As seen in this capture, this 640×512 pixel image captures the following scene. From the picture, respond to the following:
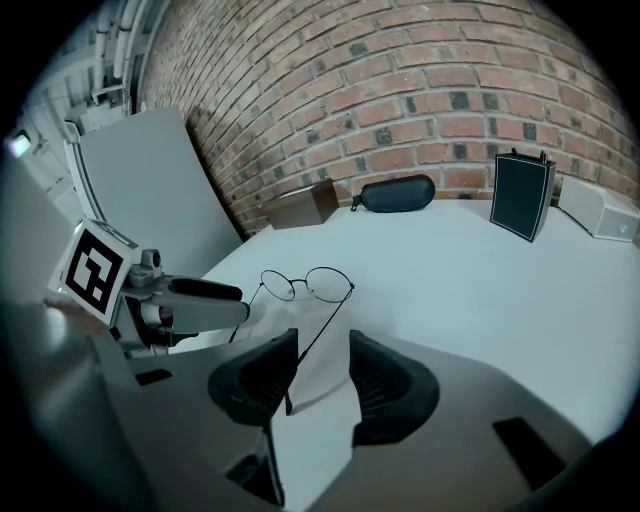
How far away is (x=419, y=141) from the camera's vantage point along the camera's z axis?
262 millimetres

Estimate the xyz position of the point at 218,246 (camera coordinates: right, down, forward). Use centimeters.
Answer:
(-51.3, -4.7, 65.0)

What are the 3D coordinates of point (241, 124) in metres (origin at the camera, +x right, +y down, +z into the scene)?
(-0.300, -0.482, 0.407)

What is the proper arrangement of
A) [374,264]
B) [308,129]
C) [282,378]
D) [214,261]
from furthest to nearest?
[214,261]
[308,129]
[374,264]
[282,378]

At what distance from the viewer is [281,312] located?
0.659ft

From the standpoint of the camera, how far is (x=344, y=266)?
0.233m

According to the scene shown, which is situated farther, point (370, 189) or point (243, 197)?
point (243, 197)

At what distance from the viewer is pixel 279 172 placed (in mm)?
484

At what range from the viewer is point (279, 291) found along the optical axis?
238 mm

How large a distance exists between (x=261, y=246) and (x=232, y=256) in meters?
0.118

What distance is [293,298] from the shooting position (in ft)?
0.706

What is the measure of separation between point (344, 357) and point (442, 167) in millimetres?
426

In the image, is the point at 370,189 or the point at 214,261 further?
the point at 214,261

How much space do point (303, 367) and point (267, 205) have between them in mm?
430

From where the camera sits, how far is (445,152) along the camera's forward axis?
0.813 feet

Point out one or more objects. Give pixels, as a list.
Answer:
- brick wall (419, 89)

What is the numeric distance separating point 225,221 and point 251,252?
1.385 feet

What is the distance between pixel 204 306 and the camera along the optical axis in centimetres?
11.5
